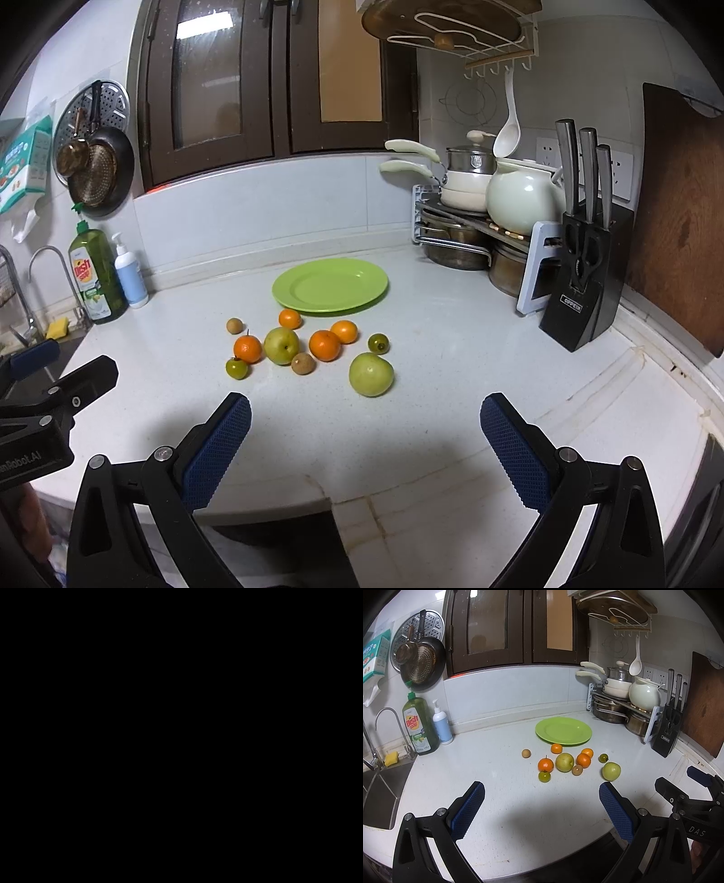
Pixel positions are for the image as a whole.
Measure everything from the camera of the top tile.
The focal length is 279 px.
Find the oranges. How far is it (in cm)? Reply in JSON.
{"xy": [325, 345], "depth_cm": 34.5}
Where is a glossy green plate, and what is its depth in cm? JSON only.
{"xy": [330, 285], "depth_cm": 54.0}
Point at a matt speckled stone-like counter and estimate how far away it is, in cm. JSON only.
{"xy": [452, 384], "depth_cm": 31.8}
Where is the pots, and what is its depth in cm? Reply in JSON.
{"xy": [457, 247], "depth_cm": 54.0}
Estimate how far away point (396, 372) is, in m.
0.34
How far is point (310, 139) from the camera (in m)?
0.60
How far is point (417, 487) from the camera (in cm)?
21.1
